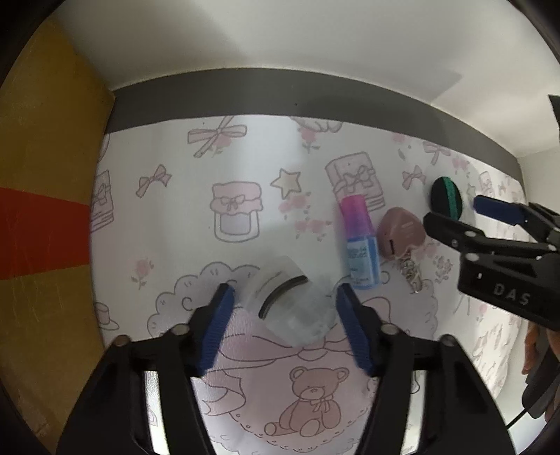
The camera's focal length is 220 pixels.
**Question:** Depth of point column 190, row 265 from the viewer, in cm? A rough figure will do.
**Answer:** 12 cm

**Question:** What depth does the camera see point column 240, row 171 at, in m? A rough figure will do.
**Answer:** 0.13 m

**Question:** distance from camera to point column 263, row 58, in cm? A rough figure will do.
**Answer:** 13 cm

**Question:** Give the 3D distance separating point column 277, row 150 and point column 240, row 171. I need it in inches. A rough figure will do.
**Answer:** 1 in

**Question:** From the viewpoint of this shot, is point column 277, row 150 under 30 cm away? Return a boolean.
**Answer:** true

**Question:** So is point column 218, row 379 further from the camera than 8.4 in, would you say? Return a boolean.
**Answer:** false

